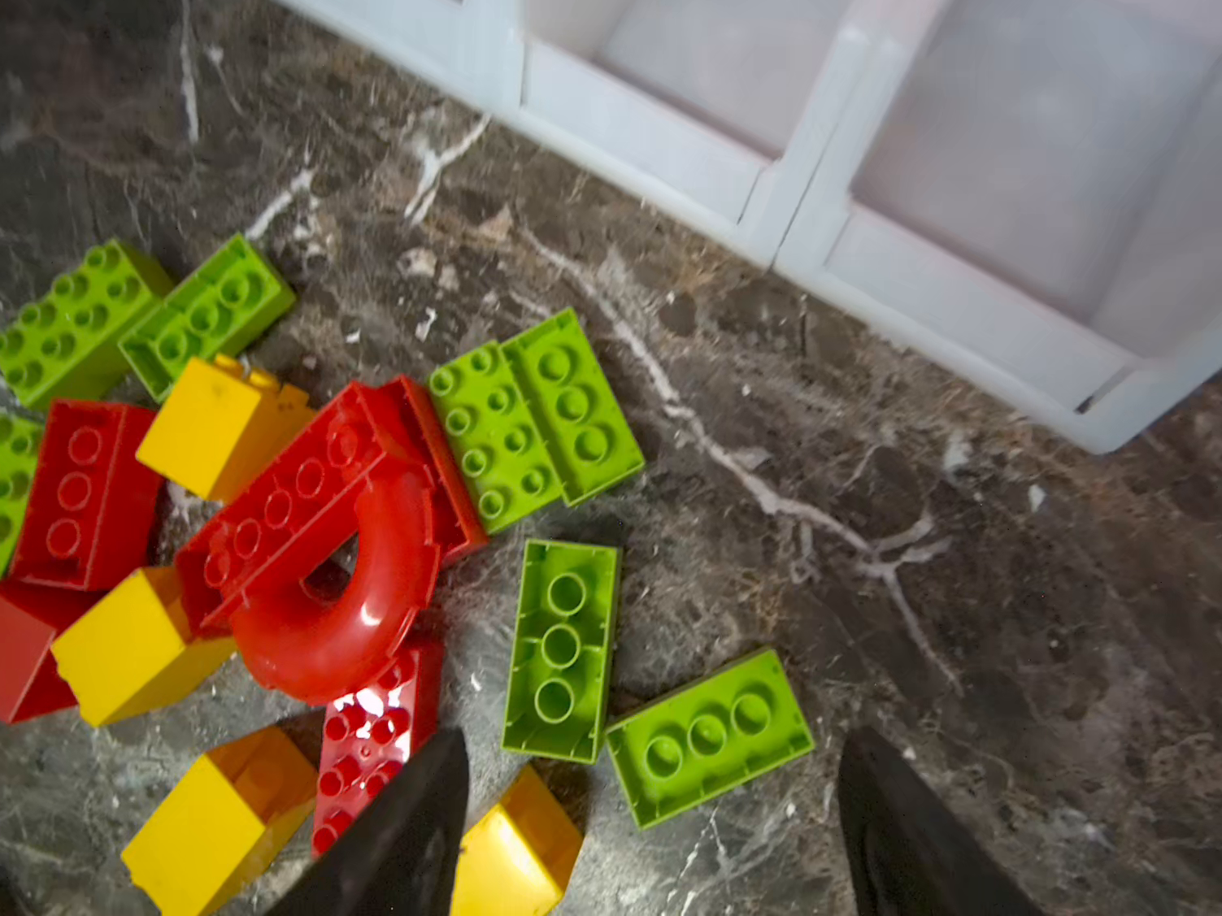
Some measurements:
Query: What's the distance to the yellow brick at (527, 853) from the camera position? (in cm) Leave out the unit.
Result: 16.6
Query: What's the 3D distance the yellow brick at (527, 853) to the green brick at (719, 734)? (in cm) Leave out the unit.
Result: 6.9
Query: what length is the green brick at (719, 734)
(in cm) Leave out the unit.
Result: 6.5
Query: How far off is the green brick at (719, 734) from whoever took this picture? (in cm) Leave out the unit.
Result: 18.8
